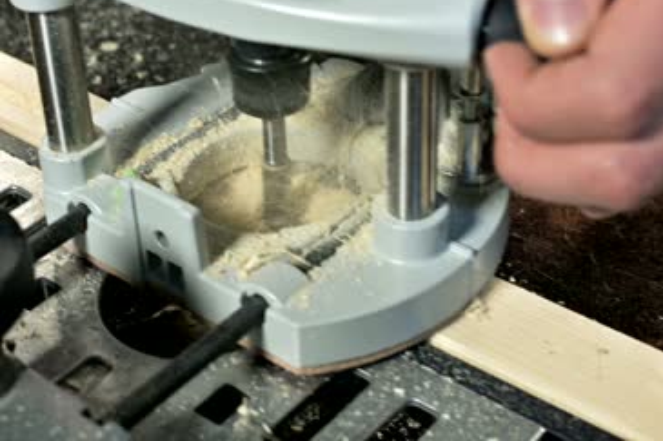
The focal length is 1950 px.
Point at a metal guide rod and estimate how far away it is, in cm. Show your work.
Location: (411, 140)
Endpoints: (411, 220), (413, 68)
Size in pixels = sqrt((413 - 411)^2 + (220 - 68)^2) = 152 px
True size: about 5.3 cm
Depth = focal length * true size / size in pixels = 1950 * 5.3 / 152 = 68.0 cm
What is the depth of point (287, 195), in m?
0.754
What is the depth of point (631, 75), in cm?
57.2
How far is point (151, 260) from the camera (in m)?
0.728
